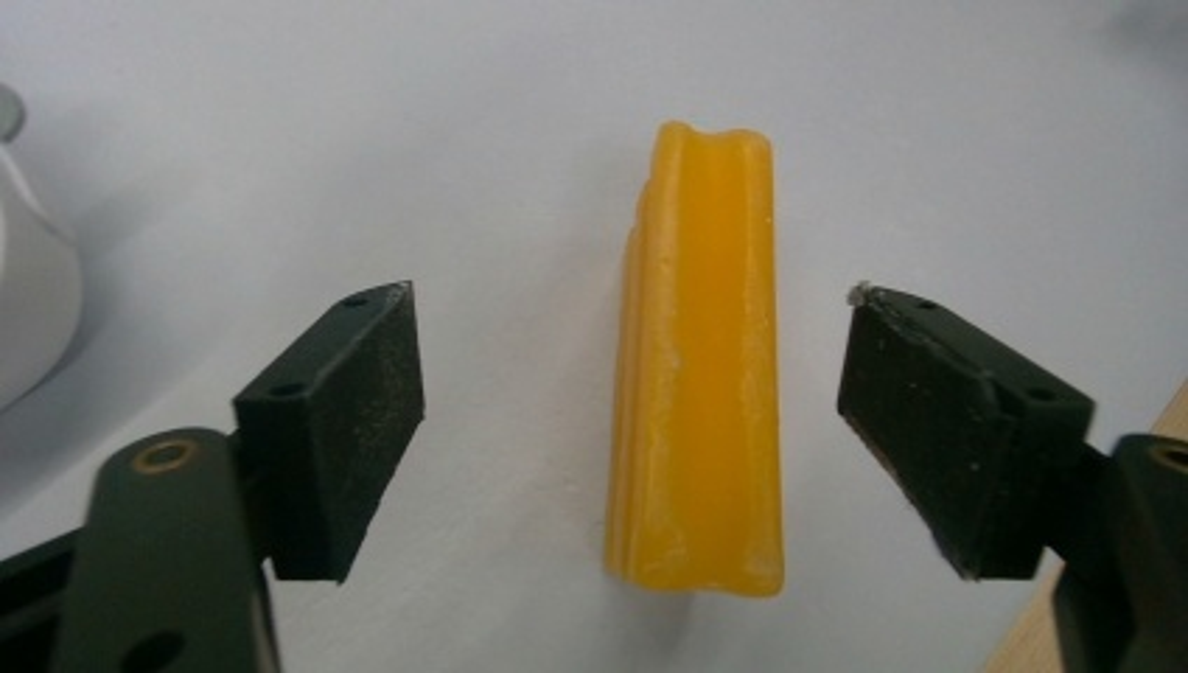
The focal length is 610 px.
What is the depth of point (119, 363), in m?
0.189
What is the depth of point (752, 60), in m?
0.245
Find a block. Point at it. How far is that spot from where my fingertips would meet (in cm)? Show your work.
Where the fingertips would meet: pixel (621, 310), depth ≈ 10.8 cm
Block: pixel (701, 379), depth ≈ 12.8 cm
Ahead = object depth - fingertip depth = 12.8 - 10.8 = 2.0 cm
Right of the fingertips ≈ 1.8 cm
Down from the fingertips ≈ 1.4 cm
Distance = √(ahead² + right² + down²) = √(2.0² + 1.8² + 1.4²) = 3.0 cm
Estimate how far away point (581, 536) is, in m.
0.182
